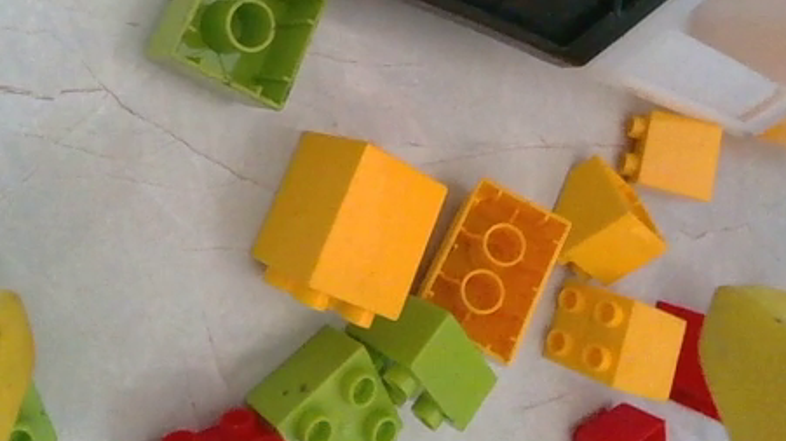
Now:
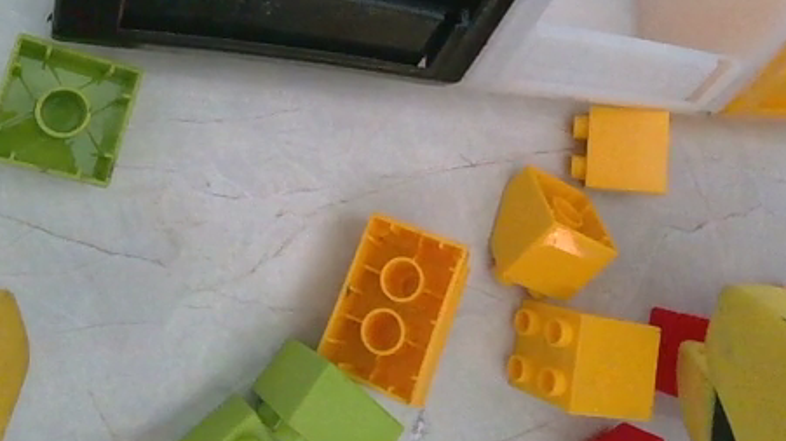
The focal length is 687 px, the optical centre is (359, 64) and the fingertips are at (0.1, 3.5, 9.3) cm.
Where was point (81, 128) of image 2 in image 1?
[264, 45]
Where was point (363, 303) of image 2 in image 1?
[462, 262]
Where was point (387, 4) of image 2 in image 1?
out of view
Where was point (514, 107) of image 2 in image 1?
[587, 98]
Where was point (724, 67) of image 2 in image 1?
[779, 95]
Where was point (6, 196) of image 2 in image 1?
[155, 102]
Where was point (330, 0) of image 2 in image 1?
out of view
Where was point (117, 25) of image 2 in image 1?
out of view
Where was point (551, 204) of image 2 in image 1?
[622, 195]
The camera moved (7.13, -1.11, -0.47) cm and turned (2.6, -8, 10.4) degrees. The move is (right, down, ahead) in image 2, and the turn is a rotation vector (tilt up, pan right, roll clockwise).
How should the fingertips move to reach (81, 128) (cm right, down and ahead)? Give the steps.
Match in image 1: (264, 45)
Lens distortion: small
With the camera's turn undone = (264, 45) rotated by (-2.6, 8, -10.4) degrees = (361, 85)
Disparity in x = 361 - 81 = 280 px
Pixels from centre = 361 - 359 = 2 px
Depth = (focal length · move right - pixels from centre · move ahead) / disparity = (687 · 7.13 - 2 · (-0.47)) / 280 = (4898.31 - (-0.94)) / 280 = 4899.25 / 280 = 17.5 cm
Right of the camera = (x - centre x) · depth / focal length = (81 - 359) · 17.5 / 687 = -7.1 cm
Down from the camera = (y - centre y) · depth / focal length = (128 - 64) · 17.5 / 687 = 1.6 cm
From the fingertips = (right, down, depth) - fingertips = (-7.1, 1.6, 17.5) - (0.1, 3.5, 9.3) = (-7.2, -1.9, 8.2) cm
Is that point where the fingertips would close? no
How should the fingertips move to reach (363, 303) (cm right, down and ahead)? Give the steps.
Match in image 1: (462, 262)
Lens distortion: small
With the camera's turn undone = (462, 262) rotated by (-2.6, 8, -10.4) degrees = (604, 272)
Disparity in x = 604 - 363 = 241 px
Pixels from centre = 604 - 359 = 245 px
Depth = (focal length · move right - pixels from centre · move ahead) / disparity = (687 · 7.13 - 245 · (-0.47)) / 241 = (4898.31 - (-115.15)) / 241 = 5013.46 / 241 = 20.8 cm
Right of the camera = (x - centre x) · depth / focal length = (363 - 359) · 20.8 / 687 = 0.1 cm
Down from the camera = (y - centre y) · depth / focal length = (303 - 64) · 20.8 / 687 = 7.2 cm
From the fingertips = (right, down, depth) - fingertips = (0.1, 7.2, 20.8) - (0.1, 3.5, 9.3) = (0.0, 3.7, 11.5) cm
Is that point where the fingertips would close? no
